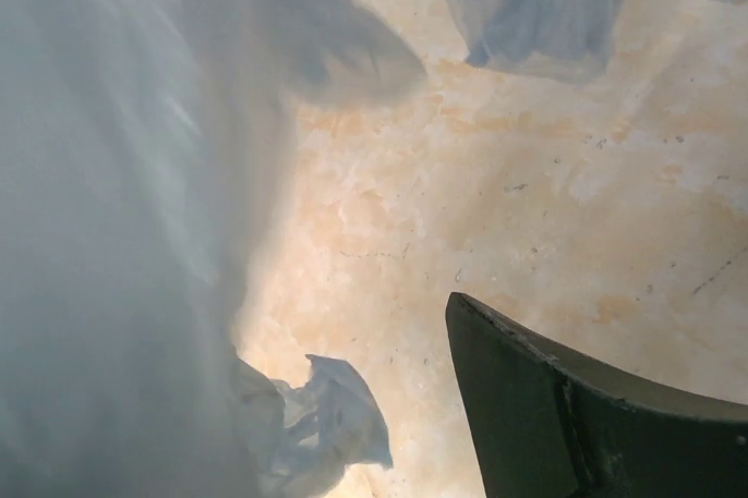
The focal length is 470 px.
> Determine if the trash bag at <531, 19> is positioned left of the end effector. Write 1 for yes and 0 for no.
0
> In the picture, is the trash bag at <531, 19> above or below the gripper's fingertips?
In the picture, the trash bag at <531, 19> is above the gripper's fingertips.
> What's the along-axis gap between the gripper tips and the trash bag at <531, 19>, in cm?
I'd say 17.0 cm.
